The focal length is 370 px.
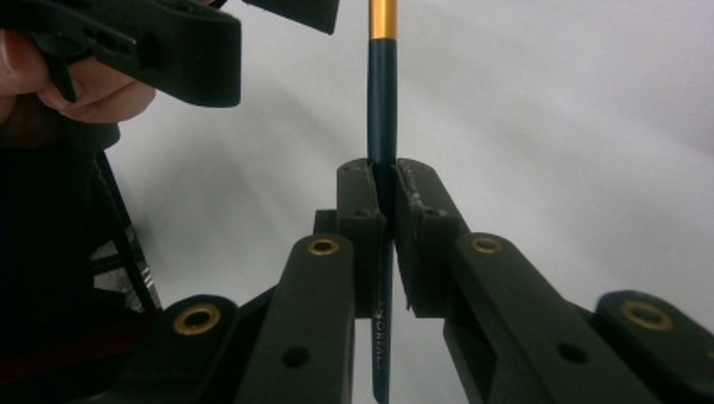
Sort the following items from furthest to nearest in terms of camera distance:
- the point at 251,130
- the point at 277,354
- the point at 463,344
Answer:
the point at 251,130, the point at 463,344, the point at 277,354

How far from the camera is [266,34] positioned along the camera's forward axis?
336mm

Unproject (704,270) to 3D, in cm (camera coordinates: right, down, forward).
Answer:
(12.8, 2.5, 13.3)

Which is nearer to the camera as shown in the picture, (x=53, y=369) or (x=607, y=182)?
(x=607, y=182)

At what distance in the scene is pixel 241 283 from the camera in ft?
0.783

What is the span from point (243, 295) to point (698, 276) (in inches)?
8.82

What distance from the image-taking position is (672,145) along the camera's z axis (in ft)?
0.501

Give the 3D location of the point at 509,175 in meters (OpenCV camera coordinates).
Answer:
(0.076, -0.013, 0.180)

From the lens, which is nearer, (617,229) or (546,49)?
(617,229)

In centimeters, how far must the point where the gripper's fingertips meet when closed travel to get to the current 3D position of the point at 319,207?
12.3

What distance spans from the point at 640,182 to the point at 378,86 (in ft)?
0.434

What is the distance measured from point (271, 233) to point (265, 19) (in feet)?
0.737

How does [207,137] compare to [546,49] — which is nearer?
[546,49]

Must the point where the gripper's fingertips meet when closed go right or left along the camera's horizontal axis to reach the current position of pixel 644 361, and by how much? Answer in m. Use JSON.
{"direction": "right", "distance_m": 0.033}

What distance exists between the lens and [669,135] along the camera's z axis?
15.4 centimetres

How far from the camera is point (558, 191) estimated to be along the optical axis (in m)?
0.167

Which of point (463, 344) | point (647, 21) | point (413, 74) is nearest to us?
point (463, 344)

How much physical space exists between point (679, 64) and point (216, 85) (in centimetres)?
19.7

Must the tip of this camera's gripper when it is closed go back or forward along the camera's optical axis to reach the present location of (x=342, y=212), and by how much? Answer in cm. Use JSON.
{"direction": "back", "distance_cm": 3.0}

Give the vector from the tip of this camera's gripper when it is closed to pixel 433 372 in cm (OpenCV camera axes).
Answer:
(2.6, 6.8, 5.1)

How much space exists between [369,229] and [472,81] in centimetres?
16.5

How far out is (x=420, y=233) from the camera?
78 mm

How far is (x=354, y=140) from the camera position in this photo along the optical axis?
238 millimetres

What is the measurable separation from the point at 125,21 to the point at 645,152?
0.193 metres

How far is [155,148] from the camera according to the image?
359mm

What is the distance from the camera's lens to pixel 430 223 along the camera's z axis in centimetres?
7.7

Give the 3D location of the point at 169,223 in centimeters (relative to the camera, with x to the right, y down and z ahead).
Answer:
(-15.5, 1.7, 30.3)
